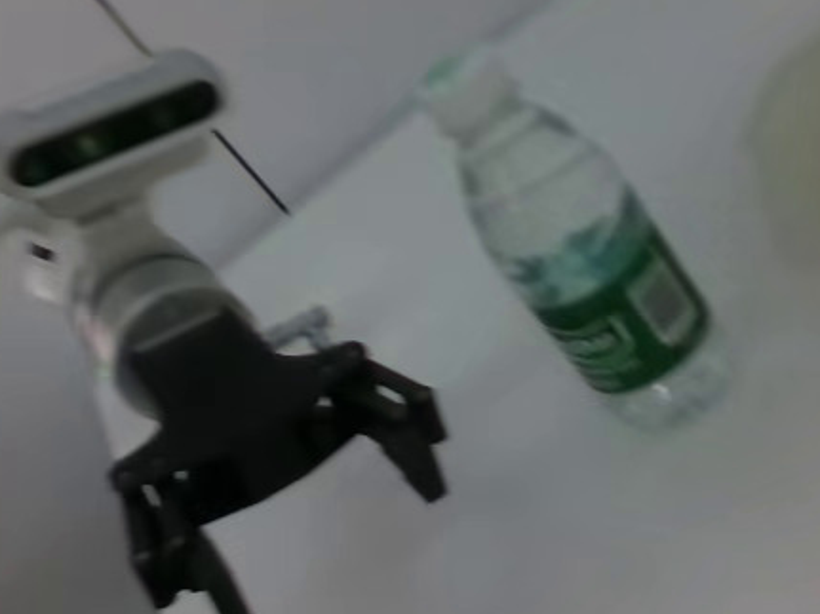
Looking at the bottle near (583, 276), how wide is it? Tell me briefly.
Answer: The breadth of the bottle near (583, 276) is about 0.060 m.
What's the depth of the bottle near (583, 276) in this frame? Tell me briefly.
Answer: In this image, the depth of the bottle near (583, 276) is roughly 0.434 m.
